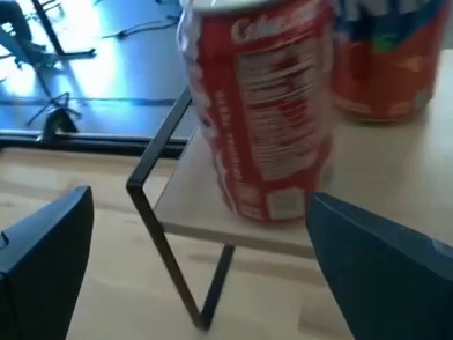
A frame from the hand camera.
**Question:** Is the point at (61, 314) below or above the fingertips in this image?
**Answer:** below

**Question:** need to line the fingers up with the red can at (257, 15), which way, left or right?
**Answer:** right

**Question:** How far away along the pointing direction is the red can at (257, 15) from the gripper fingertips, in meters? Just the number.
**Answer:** 0.054

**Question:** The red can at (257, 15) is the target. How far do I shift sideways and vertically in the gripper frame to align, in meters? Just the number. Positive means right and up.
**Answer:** [0.021, 0.051]

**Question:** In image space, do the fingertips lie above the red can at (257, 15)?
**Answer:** no

